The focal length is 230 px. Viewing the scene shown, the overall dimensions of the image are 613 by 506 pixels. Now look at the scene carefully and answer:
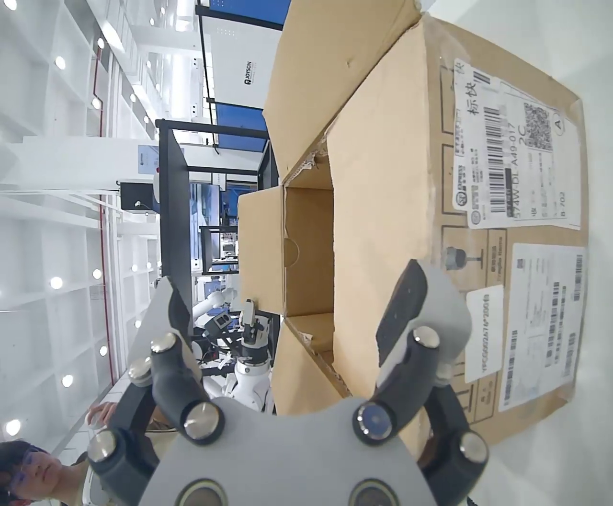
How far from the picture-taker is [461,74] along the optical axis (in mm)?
106

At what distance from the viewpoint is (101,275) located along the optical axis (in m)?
4.64

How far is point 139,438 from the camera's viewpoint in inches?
2.58

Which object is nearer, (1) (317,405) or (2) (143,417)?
(2) (143,417)

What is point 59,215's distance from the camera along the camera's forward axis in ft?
11.90

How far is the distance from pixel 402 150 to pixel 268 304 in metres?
0.34

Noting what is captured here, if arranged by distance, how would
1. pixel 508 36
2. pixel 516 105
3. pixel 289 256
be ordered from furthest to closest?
pixel 289 256, pixel 508 36, pixel 516 105

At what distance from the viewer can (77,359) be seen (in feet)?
13.01

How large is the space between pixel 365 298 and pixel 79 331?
5.84 metres

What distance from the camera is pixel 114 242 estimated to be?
4.58m

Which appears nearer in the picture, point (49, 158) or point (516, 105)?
point (516, 105)

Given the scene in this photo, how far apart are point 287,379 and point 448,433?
28.8 cm

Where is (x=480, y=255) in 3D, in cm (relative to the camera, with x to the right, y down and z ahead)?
(9.3, 0.1, 11.6)

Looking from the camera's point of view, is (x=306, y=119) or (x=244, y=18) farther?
(x=244, y=18)

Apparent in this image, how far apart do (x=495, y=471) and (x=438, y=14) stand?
518 millimetres

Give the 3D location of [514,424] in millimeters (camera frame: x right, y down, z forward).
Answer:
(133, 105, 130)

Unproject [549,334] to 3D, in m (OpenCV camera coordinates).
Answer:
(0.158, 0.051, 0.134)

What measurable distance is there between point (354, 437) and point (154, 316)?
0.08 meters

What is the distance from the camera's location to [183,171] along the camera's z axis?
2.784ft

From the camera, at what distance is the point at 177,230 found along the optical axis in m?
0.76

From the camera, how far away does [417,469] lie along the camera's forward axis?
4.9 centimetres

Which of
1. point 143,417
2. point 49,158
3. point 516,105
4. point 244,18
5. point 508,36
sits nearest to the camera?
point 143,417

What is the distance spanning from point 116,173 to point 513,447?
4.09 meters
